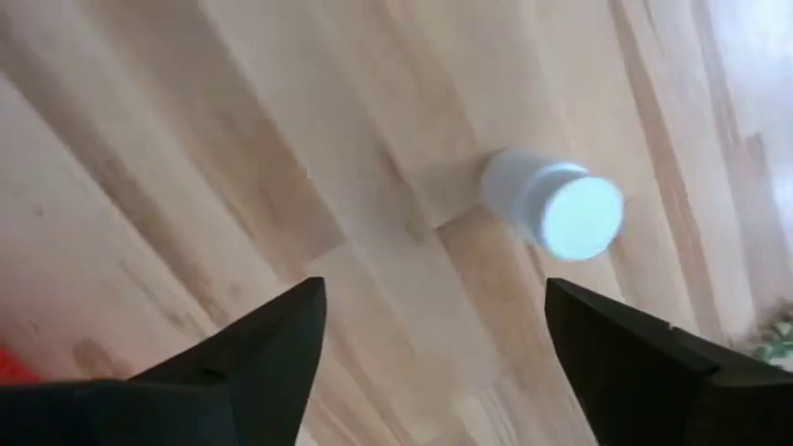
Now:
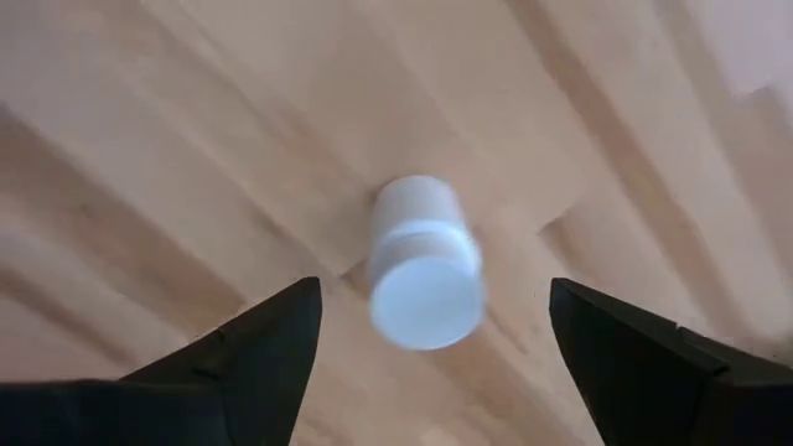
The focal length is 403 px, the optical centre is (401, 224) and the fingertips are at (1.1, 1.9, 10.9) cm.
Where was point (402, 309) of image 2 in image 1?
[569, 224]
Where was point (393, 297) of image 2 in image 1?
[562, 214]
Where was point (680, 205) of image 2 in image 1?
[694, 216]
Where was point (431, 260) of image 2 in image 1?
[597, 180]
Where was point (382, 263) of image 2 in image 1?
[544, 188]
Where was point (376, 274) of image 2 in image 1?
[536, 198]
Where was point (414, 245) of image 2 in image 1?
[573, 173]
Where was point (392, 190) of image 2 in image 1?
[508, 154]
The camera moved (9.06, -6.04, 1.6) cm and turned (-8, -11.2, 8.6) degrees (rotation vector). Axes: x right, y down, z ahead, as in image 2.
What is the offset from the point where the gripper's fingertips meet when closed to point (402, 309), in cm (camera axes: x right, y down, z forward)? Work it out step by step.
In image 1: (569, 224)
Lens distortion: small
Without the rotation = (569, 224) rotated by (8, 11.2, -8.6) degrees = (668, 129)
Shift in x = 668 - 402 = 266 px
Pixels from centre = 668 - 401 = 267 px
Depth = (focal length × move right - pixels from centre × move ahead) / shift = (403 × 9.06 - 267 × 1.6) / 266 = (3651.18 - 427.2) / 266 = 3223.98 / 266 = 12.1 cm
Right of the camera = (x - centre x) × depth / focal length = (402 - 401) × 12.1 / 403 = 0.0 cm
Down from the camera = (y - centre y) × depth / focal length = (309 - 224) × 12.1 / 403 = 2.6 cm
Offset = (right, down, depth) - fingertips = (0.0, 2.6, 12.1) - (1.1, 1.9, 10.9) = (-1.1, 0.7, 1.2) cm
Between the fingers? maybe
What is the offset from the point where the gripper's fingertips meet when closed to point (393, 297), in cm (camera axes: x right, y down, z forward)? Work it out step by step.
In image 1: (562, 214)
Lens distortion: small
Without the rotation = (562, 214) rotated by (8, 11.2, -8.6) degrees = (658, 119)
Shift in x = 658 - 393 = 265 px
Pixels from centre = 658 - 401 = 257 px
Depth = (focal length × move right - pixels from centre × move ahead) / shift = (403 × 9.06 - 257 × 1.6) / 265 = (3651.18 - 411.2) / 265 = 3239.98 / 265 = 12.2 cm
Right of the camera = (x - centre x) × depth / focal length = (393 - 401) × 12.2 / 403 = -0.2 cm
Down from the camera = (y - centre y) × depth / focal length = (297 - 224) × 12.2 / 403 = 2.2 cm
Offset = (right, down, depth) - fingertips = (-0.2, 2.2, 12.2) - (1.1, 1.9, 10.9) = (-1.3, 0.3, 1.3) cm
Between the fingers? maybe
